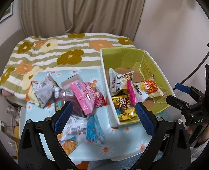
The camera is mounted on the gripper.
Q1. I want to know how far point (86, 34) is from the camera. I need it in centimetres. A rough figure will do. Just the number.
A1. 105

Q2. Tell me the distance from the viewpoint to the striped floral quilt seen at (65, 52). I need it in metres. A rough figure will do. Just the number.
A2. 0.79

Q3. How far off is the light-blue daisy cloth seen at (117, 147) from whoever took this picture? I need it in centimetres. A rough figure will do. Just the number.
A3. 21

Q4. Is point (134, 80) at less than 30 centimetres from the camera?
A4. No.

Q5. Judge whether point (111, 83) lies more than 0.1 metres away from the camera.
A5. Yes.

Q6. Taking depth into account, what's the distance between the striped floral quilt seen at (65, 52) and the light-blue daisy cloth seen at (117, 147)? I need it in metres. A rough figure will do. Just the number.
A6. 0.94

